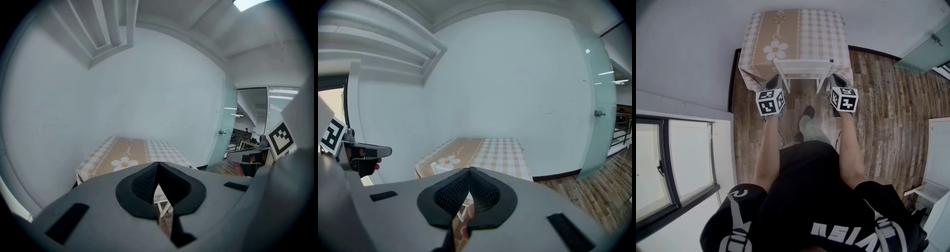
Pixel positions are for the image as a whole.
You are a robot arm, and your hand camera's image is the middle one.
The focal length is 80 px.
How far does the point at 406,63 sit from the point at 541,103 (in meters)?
1.80

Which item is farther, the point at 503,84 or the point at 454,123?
the point at 454,123

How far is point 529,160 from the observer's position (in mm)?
905

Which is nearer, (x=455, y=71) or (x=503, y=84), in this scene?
(x=503, y=84)

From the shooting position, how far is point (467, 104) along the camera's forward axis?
38.46 inches

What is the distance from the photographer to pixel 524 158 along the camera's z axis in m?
0.49

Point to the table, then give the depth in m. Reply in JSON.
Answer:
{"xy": [482, 152], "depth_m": 0.632}

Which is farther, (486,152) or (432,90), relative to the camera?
(432,90)

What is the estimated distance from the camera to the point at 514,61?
72.8 cm

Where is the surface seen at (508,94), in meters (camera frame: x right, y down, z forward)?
(0.360, -0.332, 0.830)

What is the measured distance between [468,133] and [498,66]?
863 mm

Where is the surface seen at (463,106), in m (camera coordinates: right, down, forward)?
(-0.143, -0.236, 0.997)

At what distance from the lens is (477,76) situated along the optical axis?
34.34 inches

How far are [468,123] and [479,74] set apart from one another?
1.979 ft

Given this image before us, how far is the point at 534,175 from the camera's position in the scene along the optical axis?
916 mm

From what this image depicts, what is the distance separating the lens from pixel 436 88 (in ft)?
3.46

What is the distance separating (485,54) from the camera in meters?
0.78

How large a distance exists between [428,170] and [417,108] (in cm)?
96.2
